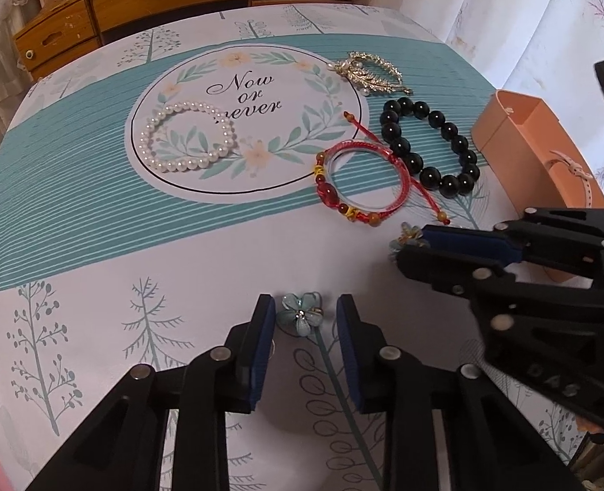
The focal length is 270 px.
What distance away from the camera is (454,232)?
126 mm

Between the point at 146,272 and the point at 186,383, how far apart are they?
90 mm

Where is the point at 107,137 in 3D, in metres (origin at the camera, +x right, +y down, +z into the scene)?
(-0.162, -0.086, 0.170)

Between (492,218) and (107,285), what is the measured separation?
0.27 metres

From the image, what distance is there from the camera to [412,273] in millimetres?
130

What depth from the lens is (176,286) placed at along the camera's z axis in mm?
134

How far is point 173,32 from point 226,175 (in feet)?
0.91

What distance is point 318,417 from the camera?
11.5cm

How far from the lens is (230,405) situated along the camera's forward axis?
0.07 meters

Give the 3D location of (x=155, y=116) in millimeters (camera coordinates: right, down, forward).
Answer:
(-117, -100, 176)

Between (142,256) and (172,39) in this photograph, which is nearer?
(142,256)

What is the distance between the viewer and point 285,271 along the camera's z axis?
14.3 cm

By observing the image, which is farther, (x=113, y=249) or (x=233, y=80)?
(x=233, y=80)

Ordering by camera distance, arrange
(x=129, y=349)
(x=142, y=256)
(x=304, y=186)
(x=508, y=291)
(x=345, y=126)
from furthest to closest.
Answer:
(x=345, y=126)
(x=304, y=186)
(x=142, y=256)
(x=129, y=349)
(x=508, y=291)

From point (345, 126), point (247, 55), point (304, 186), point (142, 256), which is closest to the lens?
point (142, 256)

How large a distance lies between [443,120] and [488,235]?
131 millimetres

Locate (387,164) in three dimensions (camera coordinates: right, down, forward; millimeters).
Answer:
(60, -56, 177)

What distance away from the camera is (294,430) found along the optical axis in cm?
11.1

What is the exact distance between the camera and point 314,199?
6.34 inches

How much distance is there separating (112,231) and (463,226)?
0.758 ft

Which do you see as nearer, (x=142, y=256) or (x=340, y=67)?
(x=142, y=256)

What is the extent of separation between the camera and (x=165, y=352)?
0.12 m

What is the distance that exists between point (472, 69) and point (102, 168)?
1.498ft
